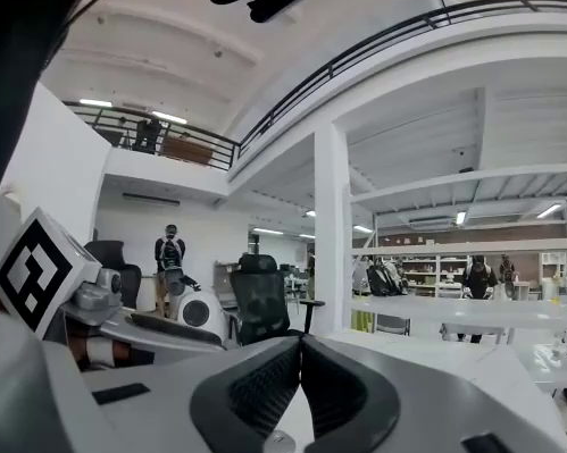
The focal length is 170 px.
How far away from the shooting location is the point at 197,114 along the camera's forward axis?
5212 mm

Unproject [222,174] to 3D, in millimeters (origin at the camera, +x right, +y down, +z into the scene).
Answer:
(-1206, -1040, 3340)

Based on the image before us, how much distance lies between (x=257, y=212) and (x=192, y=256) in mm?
2005

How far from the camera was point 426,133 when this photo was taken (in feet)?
5.080

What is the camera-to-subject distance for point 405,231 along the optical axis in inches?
179.45

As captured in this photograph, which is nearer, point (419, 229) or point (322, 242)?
point (322, 242)

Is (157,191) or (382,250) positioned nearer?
(382,250)

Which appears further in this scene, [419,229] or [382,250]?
[419,229]

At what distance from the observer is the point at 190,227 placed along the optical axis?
3966 millimetres

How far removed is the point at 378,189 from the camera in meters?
3.087

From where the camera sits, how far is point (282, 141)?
79.62 inches

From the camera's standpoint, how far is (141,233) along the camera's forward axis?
3.283 meters

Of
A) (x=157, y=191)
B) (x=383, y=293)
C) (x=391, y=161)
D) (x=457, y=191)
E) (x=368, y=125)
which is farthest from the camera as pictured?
(x=157, y=191)

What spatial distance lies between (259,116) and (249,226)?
3088mm

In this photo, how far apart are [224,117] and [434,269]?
765.6 cm

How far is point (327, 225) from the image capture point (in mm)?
1325

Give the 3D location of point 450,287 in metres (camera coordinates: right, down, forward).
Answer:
(4.067, 1.371, 2.912)

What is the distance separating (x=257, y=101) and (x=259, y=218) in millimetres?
3000

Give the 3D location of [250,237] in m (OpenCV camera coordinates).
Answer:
(-0.951, 0.317, 4.951)

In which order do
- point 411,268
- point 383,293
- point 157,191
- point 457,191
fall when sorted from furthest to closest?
point 411,268 > point 157,191 > point 383,293 > point 457,191

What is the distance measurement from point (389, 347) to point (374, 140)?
221.7cm

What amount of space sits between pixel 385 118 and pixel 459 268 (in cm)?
435.9

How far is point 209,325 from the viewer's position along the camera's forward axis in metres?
0.974
